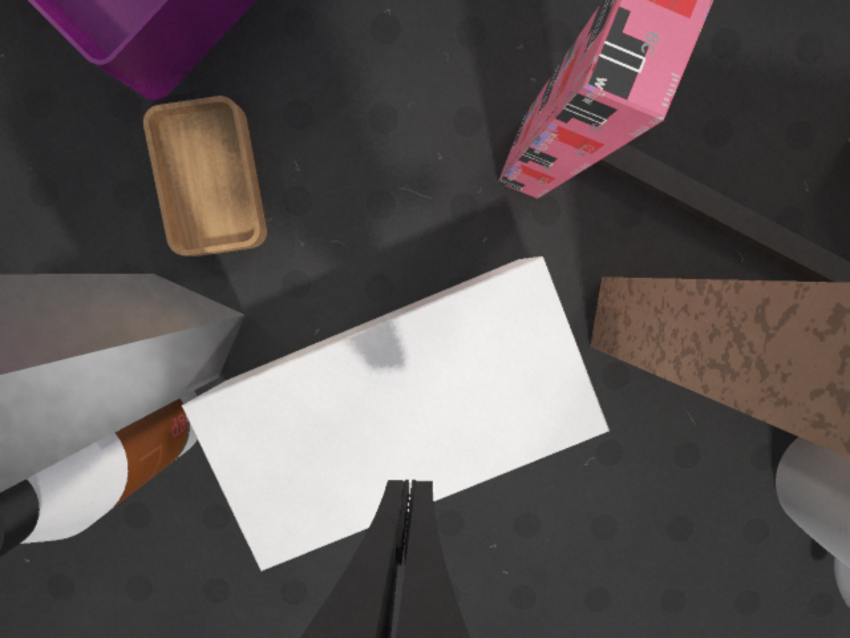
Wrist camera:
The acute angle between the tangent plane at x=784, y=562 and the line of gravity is 90 deg.
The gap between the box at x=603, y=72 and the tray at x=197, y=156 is 0.12 metres.
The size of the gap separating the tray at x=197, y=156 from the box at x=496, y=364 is 0.06 metres.
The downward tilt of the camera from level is 84 deg.
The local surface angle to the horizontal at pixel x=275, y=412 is 0 deg.
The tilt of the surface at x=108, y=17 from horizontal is 0 deg.
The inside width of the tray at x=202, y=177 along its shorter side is 0.04 metres.
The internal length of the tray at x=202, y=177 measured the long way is 0.07 metres.
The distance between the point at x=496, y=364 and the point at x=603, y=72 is 0.12 metres.
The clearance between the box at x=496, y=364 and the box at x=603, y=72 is 0.03 metres.
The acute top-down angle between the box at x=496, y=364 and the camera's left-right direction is 22 deg.
